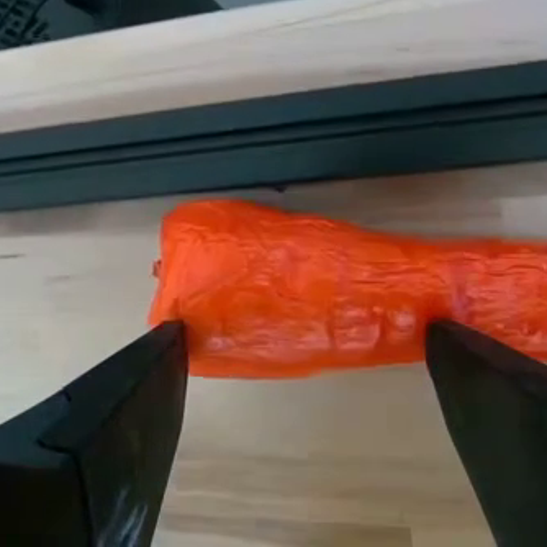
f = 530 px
If this photo were printed on thin paper and viewed from the printed side, on which side would the orange carrot be: left or right?
(1) left (2) right
=> (2)
Which side edge of the frame is the orange carrot closest to: right or left?
(1) left (2) right
=> (2)
